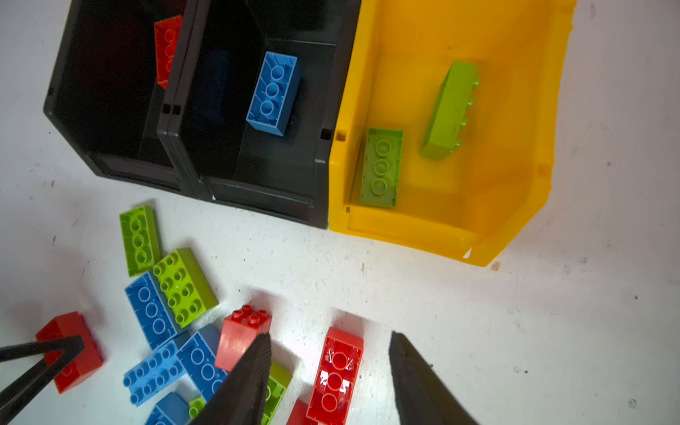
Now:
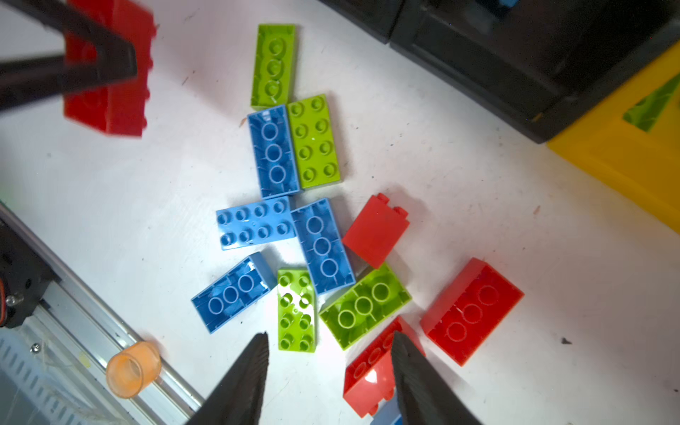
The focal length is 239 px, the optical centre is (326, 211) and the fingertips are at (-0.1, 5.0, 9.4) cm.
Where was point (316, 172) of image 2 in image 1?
[187, 312]
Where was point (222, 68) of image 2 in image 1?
[109, 250]
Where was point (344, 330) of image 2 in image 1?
out of view
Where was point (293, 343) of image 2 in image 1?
out of view
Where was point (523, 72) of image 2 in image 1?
[279, 196]
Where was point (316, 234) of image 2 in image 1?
[201, 363]
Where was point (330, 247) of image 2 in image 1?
[214, 370]
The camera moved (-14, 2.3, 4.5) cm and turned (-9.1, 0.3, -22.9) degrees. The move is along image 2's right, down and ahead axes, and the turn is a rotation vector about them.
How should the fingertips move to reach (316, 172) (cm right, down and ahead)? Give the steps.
Match in image 1: (187, 312)
Lens distortion: small
Without the rotation = (187, 312) rotated by (9.1, -0.3, 22.9) degrees = (170, 212)
Parallax in x = 170 − 316 = -146 px
Pixels from centre = 170 − 326 = -156 px
Depth = (focal length × move right − pixels from centre × move ahead) / parallax = (239 × (-14) − (-156) × 4.5) / (-146) = (-3346 − (-702)) / (-146) = -2644 / (-146) = 18.1 cm
Right of the camera ≈ -0.8 cm
Down from the camera ≈ -2.7 cm
Offset = (right, down, depth) − fingertips = (-0.8, -2.7, 18.1) − (-0.1, 5.0, 9.4) = (-0.7, -7.7, 8.7) cm
Between the fingers? no
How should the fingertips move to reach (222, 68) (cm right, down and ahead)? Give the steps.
Match in image 1: (109, 250)
Lens distortion: small
Without the rotation = (109, 250) rotated by (9.1, -0.3, 22.9) degrees = (113, 124)
Parallax in x = 113 − 222 = -109 px
Pixels from centre = 113 − 326 = -213 px
Depth = (focal length × move right − pixels from centre × move ahead) / parallax = (239 × (-14) − (-213) × 4.5) / (-109) = (-3346 − (-958.5)) / (-109) = -2387.5 / (-109) = 21.9 cm
Right of the camera ≈ -9.5 cm
Down from the camera ≈ -12.2 cm
Offset = (right, down, depth) − fingertips = (-9.5, -12.2, 21.9) − (-0.1, 5.0, 9.4) = (-9.4, -17.2, 12.5) cm
Between the fingers? no
